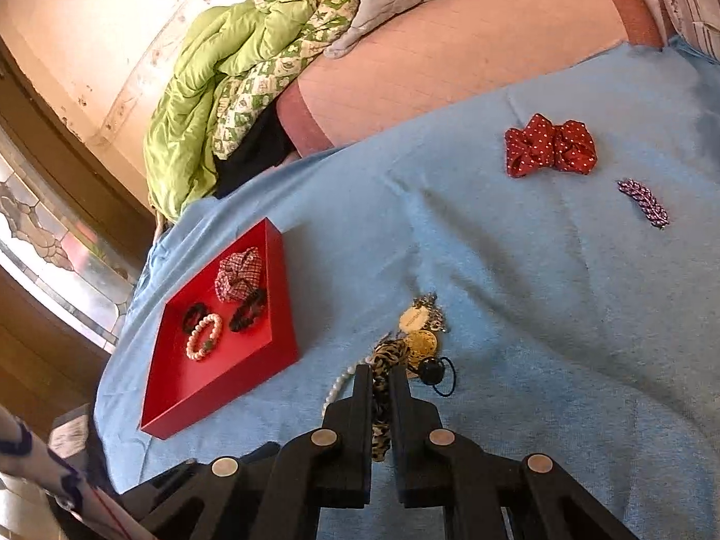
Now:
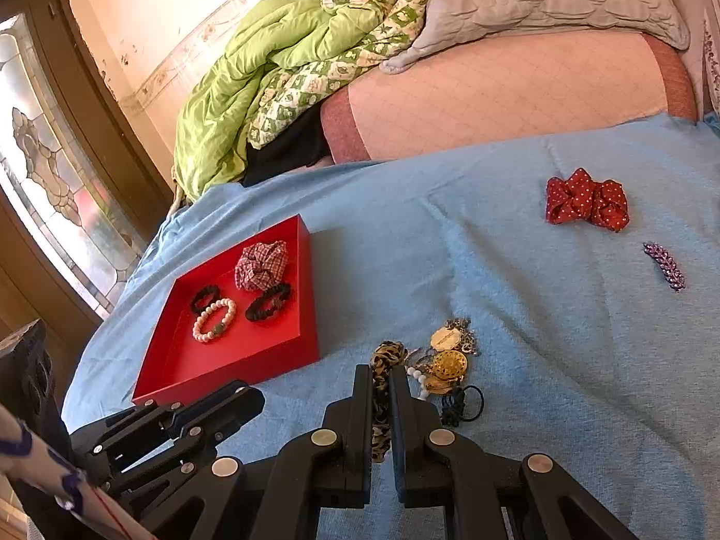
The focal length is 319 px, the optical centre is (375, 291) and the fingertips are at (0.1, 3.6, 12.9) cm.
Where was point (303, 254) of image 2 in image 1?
[273, 256]
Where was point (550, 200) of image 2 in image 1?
[509, 153]
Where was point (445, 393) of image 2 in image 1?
[416, 377]
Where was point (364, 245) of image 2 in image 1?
[330, 235]
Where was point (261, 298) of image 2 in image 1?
[242, 307]
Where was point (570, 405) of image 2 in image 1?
[548, 374]
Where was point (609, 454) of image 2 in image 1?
[597, 425]
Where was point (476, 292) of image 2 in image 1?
[440, 264]
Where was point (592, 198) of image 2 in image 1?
[553, 143]
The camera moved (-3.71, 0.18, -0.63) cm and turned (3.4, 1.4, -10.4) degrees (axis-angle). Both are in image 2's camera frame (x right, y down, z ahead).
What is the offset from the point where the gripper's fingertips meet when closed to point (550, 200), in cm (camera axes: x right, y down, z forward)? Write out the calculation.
Same point in image 1: (509, 153)
Lens distortion: too large to triangulate
Depth ≈ 28.3 cm
Right of the camera ≈ 18.0 cm
Down from the camera ≈ -9.4 cm
Offset = (right, down, depth) - fingertips = (18.0, -9.4, 28.3) - (0.1, 3.6, 12.9) = (17.9, -13.0, 15.4) cm
Between the fingers? no
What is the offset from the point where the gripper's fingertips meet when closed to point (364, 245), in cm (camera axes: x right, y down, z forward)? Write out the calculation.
Same point in image 1: (330, 235)
Lens distortion: small
Without the rotation = (330, 235) rotated by (-3.4, -1.4, 10.4) degrees = (332, 246)
Disparity in x = 332 - 364 = -32 px
Pixels from centre = 332 - 375 = -43 px
Depth = (focal length · move right - pixels from centre · move ahead) / disparity = (319 · (-3.71) - (-43) · (-0.63)) / (-32) = (-1183.49 - 27.09) / (-32) = -1210.58 / (-32) = 37.8 cm
Right of the camera = (x - centre x) · depth / focal length = (364 - 375) · 37.8 / 319 = -1.3 cm
Down from the camera = (y - centre y) · depth / focal length = (245 - 291) · 37.8 / 319 = -5.5 cm
Offset = (right, down, depth) - fingertips = (-1.3, -5.5, 37.8) - (0.1, 3.6, 12.9) = (-1.4, -9.1, 24.9) cm
Between the fingers? no
